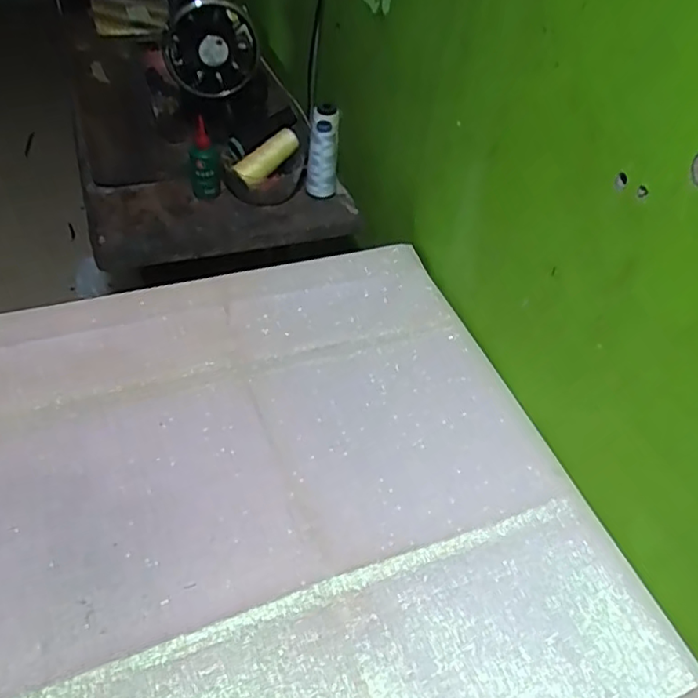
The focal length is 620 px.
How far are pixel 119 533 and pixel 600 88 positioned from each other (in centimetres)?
58.9

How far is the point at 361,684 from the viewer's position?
0.501 m

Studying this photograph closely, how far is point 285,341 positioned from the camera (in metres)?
0.747

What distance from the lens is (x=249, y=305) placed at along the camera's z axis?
783 mm

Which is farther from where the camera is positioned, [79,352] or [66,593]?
[79,352]

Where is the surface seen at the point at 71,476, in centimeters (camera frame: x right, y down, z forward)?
(-27.1, 12.5, 60.5)

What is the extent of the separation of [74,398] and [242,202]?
0.407 meters

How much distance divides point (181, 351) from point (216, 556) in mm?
258

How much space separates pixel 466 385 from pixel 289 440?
0.218 metres

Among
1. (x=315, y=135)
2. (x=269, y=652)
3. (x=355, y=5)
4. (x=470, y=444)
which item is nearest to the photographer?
(x=269, y=652)

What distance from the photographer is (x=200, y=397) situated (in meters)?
0.688

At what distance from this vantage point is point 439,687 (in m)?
0.503

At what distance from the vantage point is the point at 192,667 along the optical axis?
497mm

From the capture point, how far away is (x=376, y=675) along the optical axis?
50.6cm

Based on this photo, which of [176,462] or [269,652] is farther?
[176,462]

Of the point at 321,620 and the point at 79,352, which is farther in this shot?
the point at 79,352

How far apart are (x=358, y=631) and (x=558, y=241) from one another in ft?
1.337

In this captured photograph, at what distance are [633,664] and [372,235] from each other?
72.4 centimetres

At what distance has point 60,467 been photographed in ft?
2.010

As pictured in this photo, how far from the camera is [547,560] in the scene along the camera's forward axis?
58.5 cm

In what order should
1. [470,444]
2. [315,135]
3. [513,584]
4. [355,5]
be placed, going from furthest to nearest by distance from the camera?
[355,5]
[315,135]
[470,444]
[513,584]

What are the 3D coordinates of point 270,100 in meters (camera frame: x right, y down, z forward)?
(-0.130, -0.410, 1.023)

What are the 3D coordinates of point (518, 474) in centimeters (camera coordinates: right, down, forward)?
(17.7, 13.1, 64.7)
